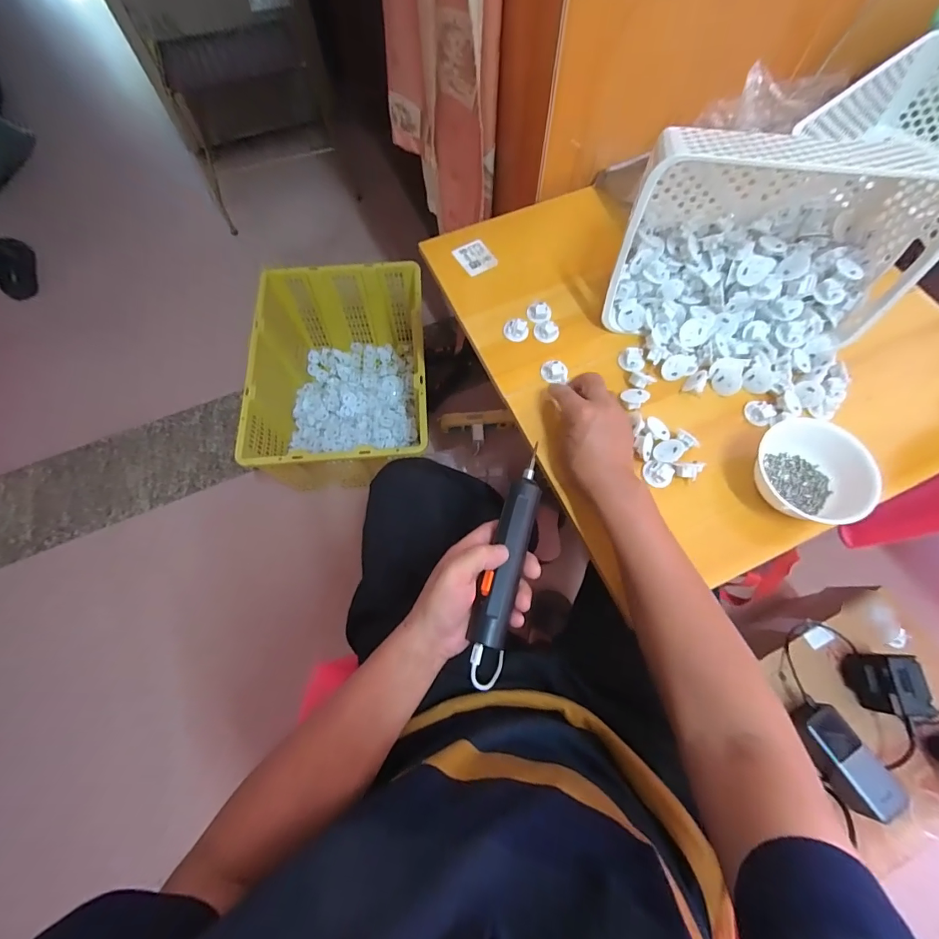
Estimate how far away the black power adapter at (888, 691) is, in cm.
61.1
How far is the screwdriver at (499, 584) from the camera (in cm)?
41.3
